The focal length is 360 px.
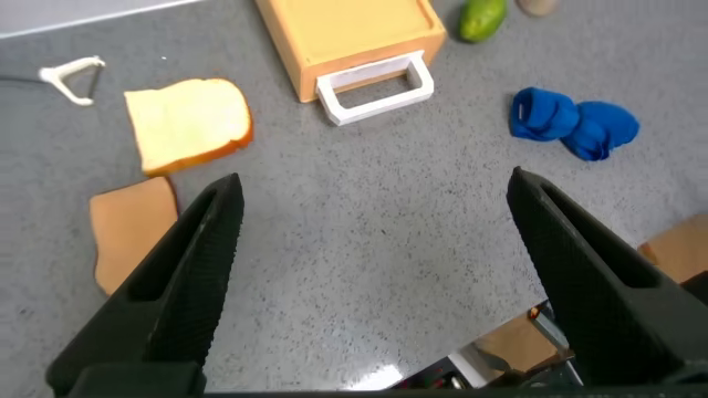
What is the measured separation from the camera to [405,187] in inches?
17.97

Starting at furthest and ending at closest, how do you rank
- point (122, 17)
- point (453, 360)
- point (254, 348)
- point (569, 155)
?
point (569, 155)
point (122, 17)
point (453, 360)
point (254, 348)

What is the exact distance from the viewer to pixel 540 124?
47.9 cm

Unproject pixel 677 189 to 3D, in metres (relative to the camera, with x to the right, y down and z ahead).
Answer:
(0.493, -0.012, 0.528)

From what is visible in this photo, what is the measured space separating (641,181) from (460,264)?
1.063 ft

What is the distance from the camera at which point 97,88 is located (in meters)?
0.432

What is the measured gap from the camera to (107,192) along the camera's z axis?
375 millimetres

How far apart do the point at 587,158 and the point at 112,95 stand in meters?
0.642

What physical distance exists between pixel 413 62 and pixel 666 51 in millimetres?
504

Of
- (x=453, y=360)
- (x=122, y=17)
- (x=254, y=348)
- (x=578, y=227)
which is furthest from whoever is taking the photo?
(x=122, y=17)

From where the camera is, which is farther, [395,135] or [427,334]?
[395,135]

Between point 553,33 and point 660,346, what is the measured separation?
67.1 cm

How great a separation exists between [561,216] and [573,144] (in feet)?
1.631

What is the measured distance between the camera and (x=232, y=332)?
1.222ft

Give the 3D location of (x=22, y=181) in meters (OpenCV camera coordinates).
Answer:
(-0.353, -0.017, 0.385)

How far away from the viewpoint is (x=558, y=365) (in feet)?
1.531

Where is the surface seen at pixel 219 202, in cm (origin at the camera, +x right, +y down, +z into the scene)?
(-3.6, 0.1, 10.0)

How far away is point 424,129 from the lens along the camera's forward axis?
1.603ft

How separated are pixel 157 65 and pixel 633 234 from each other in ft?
2.225

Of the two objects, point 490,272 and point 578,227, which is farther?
point 490,272

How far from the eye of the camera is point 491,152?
49.5 centimetres

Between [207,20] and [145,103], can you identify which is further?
[207,20]

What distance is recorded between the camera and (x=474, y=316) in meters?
0.419
